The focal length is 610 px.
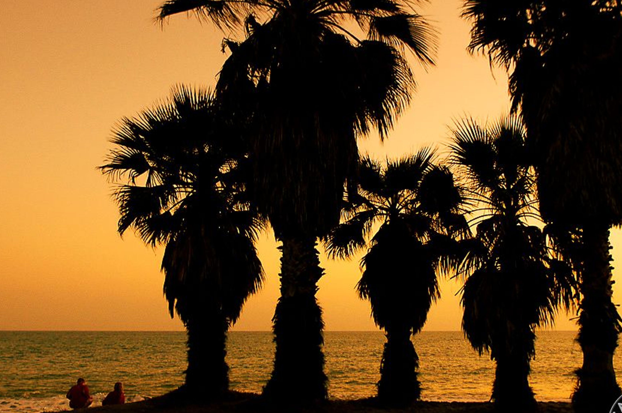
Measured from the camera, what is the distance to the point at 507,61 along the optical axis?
15948 mm

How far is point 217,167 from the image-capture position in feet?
63.3

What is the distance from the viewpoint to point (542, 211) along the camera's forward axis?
15347 mm

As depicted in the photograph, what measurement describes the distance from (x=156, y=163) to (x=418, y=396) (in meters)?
11.3

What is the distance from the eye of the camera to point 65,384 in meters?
52.1

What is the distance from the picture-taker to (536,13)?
51.3 ft

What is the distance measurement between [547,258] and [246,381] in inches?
1644

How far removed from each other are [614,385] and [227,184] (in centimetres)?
1189

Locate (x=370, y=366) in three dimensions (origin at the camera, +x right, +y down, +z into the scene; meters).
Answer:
(7.10, 19.08, 72.83)

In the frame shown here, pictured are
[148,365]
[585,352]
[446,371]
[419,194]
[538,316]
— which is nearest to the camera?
[585,352]

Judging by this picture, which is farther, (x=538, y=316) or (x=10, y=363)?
(x=10, y=363)

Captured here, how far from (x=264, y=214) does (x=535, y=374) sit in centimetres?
5079

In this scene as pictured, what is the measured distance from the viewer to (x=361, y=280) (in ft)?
67.7

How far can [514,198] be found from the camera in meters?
18.2

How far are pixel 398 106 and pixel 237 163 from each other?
5508 mm

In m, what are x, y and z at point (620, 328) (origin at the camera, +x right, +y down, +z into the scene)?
(6.96, 2.74, 13.80)

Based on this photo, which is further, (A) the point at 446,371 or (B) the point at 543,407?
(A) the point at 446,371

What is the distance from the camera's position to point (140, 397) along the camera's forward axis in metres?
40.5

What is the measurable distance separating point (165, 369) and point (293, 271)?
191 ft

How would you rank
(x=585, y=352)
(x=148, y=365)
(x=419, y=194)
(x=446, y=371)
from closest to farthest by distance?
(x=585, y=352), (x=419, y=194), (x=446, y=371), (x=148, y=365)

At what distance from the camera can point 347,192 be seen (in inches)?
758

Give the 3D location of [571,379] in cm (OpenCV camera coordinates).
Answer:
(2261, 1502, 5317)
